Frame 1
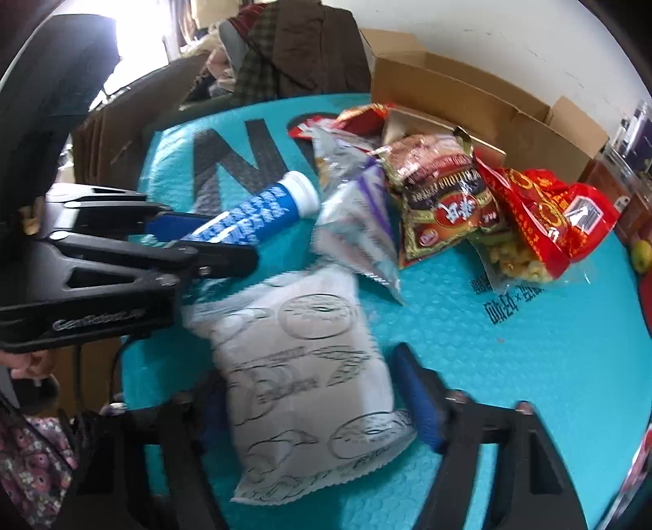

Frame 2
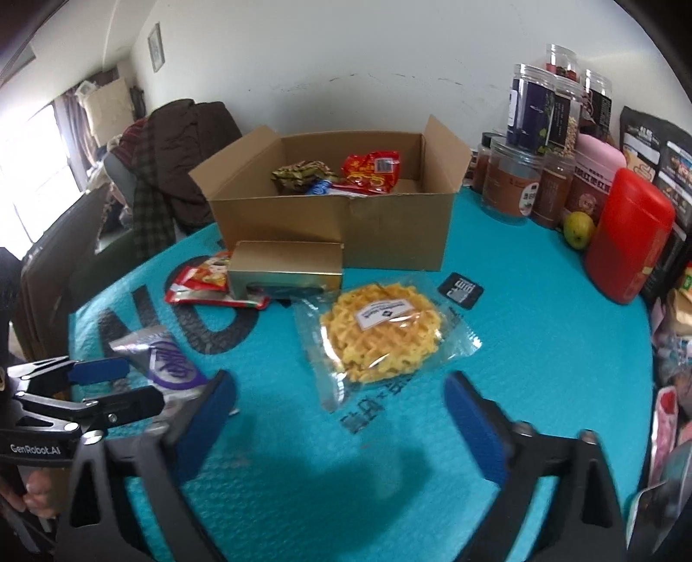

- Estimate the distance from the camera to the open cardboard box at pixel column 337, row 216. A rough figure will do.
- 22 centimeters.
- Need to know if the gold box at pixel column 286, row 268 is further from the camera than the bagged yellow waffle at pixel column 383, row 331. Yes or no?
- Yes.
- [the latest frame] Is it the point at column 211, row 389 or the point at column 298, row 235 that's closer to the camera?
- The point at column 211, row 389.
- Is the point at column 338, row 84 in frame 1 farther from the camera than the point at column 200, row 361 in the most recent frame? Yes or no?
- Yes.
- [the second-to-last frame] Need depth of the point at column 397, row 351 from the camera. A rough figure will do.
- 10 centimeters.
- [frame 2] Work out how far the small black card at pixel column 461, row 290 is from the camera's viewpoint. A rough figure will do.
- 24 centimeters.
